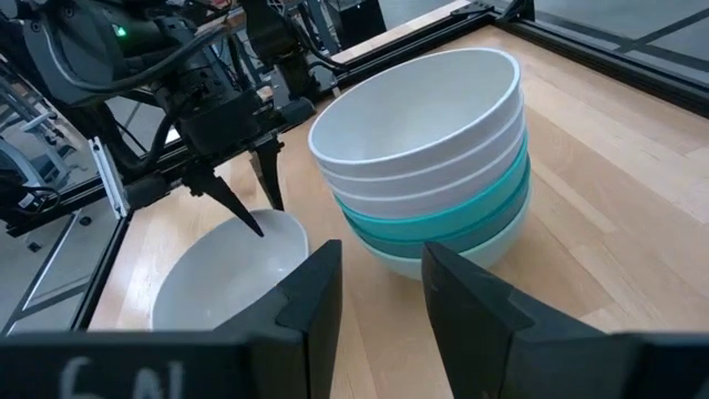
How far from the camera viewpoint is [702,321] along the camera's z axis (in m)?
0.229

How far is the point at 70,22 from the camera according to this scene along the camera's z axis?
225mm

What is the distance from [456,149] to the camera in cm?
19.2

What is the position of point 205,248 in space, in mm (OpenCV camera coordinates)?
(-147, 49, 351)

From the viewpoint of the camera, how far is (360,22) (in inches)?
103.45

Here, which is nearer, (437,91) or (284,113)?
(437,91)

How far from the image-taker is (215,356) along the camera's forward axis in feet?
0.108

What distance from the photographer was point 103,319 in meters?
0.444

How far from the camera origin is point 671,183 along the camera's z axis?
308 millimetres

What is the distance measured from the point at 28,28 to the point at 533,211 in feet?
1.368

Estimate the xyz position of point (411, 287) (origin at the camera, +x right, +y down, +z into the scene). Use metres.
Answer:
(0.052, 0.080, 0.322)

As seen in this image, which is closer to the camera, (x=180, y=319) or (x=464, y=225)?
(x=464, y=225)

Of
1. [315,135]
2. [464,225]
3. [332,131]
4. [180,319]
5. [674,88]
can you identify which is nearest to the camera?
[464,225]

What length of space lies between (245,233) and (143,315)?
0.190 m

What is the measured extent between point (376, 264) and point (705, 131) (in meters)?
0.337

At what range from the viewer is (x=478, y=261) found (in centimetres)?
24.4

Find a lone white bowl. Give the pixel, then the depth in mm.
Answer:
[222,276], 360 mm

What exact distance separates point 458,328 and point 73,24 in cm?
28.6
